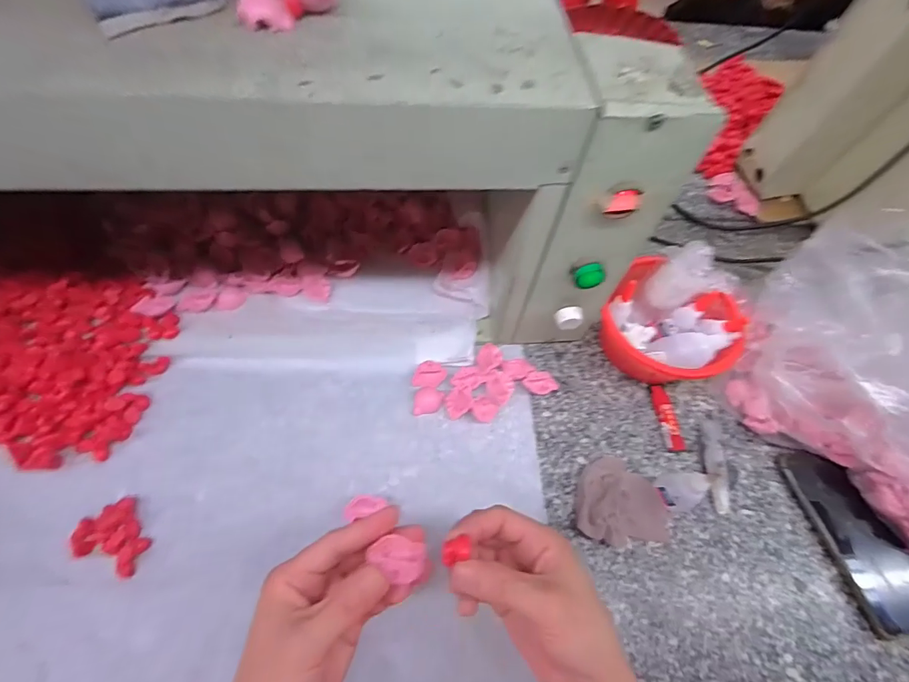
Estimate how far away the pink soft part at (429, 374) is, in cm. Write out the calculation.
Edges: (413, 374), (447, 374)
True size: about 3.7 cm
Size in the image = 447 - 413 = 34 px
Focal length: about 430 px
Distance from the camera = focal length * true size / size in the image = 430 * 3.7 / 34 = 46.8 cm
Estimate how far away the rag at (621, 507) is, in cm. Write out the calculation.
Edges: (573, 511), (669, 511)
True size: about 9.1 cm
Size in the image = 669 - 573 = 96 px
Distance from the camera = focal length * true size / size in the image = 430 * 9.1 / 96 = 40.8 cm
